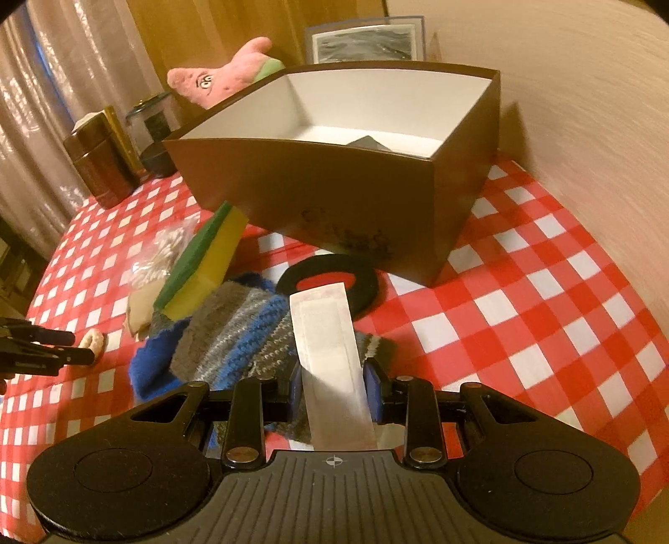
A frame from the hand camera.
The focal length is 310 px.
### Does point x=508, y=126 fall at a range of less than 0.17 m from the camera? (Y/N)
N

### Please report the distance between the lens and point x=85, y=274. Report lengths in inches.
15.5

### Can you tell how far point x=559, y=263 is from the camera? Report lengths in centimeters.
22.7

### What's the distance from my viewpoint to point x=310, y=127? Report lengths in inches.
19.3

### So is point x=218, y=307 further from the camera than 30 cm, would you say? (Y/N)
N

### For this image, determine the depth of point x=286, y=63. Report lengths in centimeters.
52.3

